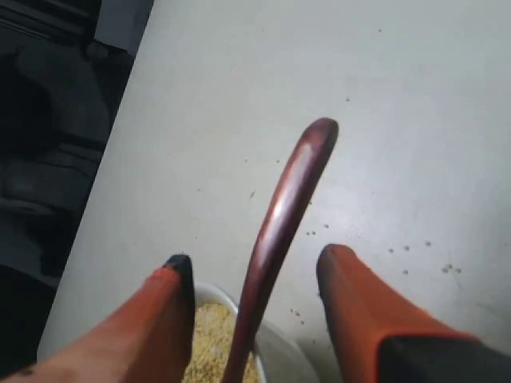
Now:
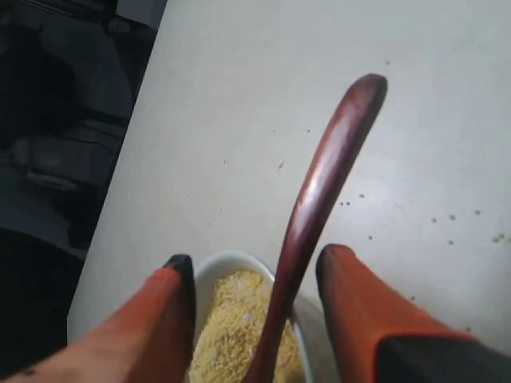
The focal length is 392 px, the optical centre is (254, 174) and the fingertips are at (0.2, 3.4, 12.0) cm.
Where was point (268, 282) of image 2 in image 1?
[233, 314]
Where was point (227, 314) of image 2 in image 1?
[195, 347]
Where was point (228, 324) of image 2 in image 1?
[197, 357]
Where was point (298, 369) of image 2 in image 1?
out of view
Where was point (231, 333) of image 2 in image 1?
[199, 366]
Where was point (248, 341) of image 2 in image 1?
[215, 375]
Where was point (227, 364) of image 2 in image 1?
out of view
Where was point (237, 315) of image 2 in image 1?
[205, 348]
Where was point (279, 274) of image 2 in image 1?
[243, 303]
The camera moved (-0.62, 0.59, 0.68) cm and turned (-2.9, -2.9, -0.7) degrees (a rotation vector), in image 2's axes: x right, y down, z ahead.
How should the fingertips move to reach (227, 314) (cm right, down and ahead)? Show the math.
In image 1: (195, 347)
Lens distortion: small, but there's too little parallax to triangulate reliably
Estimated depth ≈ 18.2 cm
Right of the camera = (x - centre x) * depth / focal length = (227 - 254) * 18.2 / 392 = -1.3 cm
Down from the camera = (y - centre y) * depth / focal length = (314 - 174) * 18.2 / 392 = 6.5 cm
Offset = (right, down, depth) - fingertips = (-1.3, 6.5, 18.2) - (0.2, 3.4, 12.0) = (-1.5, 3.1, 6.2) cm
Between the fingers? no
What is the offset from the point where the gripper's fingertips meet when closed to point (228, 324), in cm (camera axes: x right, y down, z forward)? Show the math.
In image 1: (197, 357)
Lens distortion: small
Without the rotation = (197, 357) rotated by (2.9, 2.9, 0.7) degrees = (216, 332)
Shift in x = 216 - 228 = -12 px
Pixels from centre = 216 - 254 = -38 px
Depth = (focal length * move right - pixels from centre * move ahead) / shift = (392 * (-0.62) - (-38) * 0.68) / (-12) = (-243.04 - (-25.84)) / (-12) = -217.2 / (-12) = 18.1 cm
Right of the camera = (x - centre x) * depth / focal length = (228 - 254) * 18.1 / 392 = -1.2 cm
Down from the camera = (y - centre y) * depth / focal length = (324 - 174) * 18.1 / 392 = 6.9 cm
Offset = (right, down, depth) - fingertips = (-1.2, 6.9, 18.1) - (0.2, 3.4, 12.0) = (-1.4, 3.5, 6.1) cm
Between the fingers? no
